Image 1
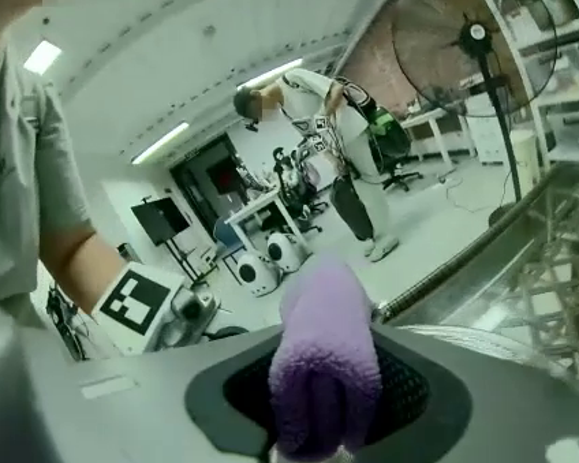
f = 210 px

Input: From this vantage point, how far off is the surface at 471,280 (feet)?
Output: 0.5 feet
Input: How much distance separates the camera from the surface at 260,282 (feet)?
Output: 6.2 feet
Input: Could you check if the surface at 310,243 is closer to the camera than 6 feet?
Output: No
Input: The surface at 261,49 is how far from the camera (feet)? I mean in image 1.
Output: 8.6 feet
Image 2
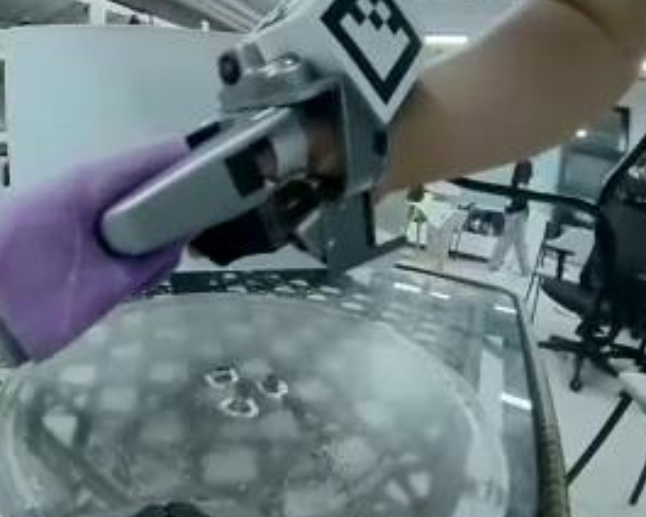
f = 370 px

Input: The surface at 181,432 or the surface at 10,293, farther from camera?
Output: The surface at 181,432
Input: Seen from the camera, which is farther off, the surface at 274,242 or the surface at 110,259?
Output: The surface at 274,242
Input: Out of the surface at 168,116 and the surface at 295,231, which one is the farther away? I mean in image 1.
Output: The surface at 168,116
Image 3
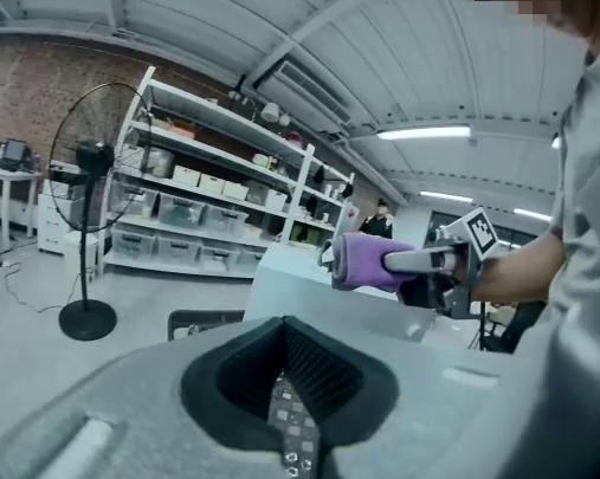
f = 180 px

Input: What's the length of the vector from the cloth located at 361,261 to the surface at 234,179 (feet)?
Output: 7.8 feet
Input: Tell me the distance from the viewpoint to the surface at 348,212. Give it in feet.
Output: 10.0 feet
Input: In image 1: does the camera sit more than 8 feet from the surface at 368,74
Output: Yes
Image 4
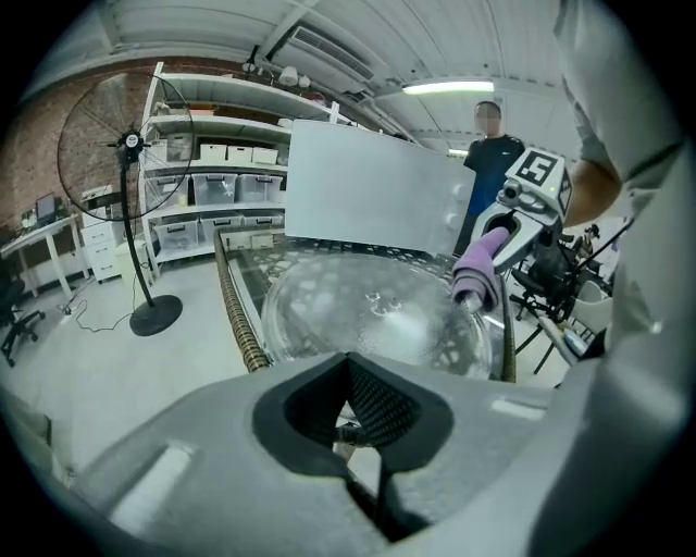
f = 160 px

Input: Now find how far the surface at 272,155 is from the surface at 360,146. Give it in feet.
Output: 5.4 feet
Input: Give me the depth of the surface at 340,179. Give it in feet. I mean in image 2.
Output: 0.6 feet
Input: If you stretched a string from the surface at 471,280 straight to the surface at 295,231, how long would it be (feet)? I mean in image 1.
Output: 6.5 feet
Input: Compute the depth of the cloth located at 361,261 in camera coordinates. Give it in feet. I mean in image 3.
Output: 0.7 feet
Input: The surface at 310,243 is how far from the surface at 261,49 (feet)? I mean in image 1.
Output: 10.2 feet
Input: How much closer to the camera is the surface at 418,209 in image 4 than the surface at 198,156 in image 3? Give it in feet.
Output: 4.9 feet
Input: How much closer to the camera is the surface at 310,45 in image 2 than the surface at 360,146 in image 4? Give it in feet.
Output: 0.4 feet
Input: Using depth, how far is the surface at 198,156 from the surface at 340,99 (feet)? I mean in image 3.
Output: 7.0 feet
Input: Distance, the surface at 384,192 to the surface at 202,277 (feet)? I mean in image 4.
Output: 5.7 feet
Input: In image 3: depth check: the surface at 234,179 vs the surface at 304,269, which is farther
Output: The surface at 234,179
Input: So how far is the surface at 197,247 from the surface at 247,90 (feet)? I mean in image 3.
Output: 7.1 feet
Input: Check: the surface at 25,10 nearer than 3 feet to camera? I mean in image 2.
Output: No
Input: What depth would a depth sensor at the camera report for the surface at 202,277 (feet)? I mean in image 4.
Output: 4.2 feet
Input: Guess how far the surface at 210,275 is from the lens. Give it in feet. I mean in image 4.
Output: 4.3 feet
